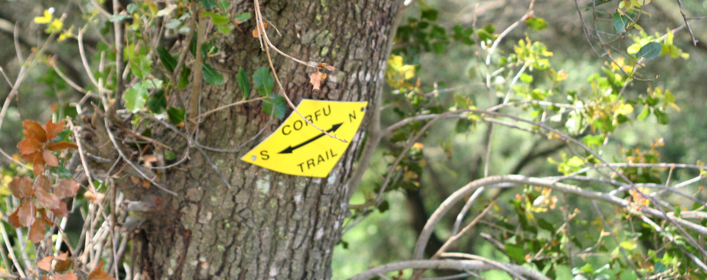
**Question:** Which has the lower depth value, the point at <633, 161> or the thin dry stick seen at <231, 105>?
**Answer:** the thin dry stick seen at <231, 105>

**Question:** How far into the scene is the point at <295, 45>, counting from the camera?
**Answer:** 61.8 centimetres

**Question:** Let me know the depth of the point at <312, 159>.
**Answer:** 65.5 centimetres

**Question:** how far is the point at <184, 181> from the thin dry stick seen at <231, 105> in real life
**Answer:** 13.4 centimetres

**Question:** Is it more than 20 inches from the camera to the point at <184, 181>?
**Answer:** yes

